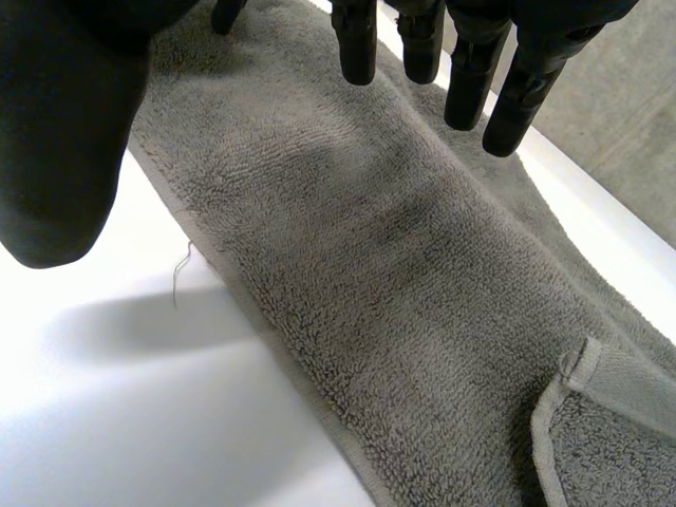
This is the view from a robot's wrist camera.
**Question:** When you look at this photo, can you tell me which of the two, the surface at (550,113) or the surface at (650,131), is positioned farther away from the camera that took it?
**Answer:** the surface at (550,113)

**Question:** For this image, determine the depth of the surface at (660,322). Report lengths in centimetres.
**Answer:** 36.1 cm

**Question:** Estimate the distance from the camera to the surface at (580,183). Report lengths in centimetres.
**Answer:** 57.3 cm

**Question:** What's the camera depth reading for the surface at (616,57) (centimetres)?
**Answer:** 60.3 cm

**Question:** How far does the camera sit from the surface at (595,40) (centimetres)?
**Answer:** 62.0 cm

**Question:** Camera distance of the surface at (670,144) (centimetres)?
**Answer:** 56.5 cm

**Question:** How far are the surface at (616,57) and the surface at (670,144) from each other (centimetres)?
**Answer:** 14.9 cm

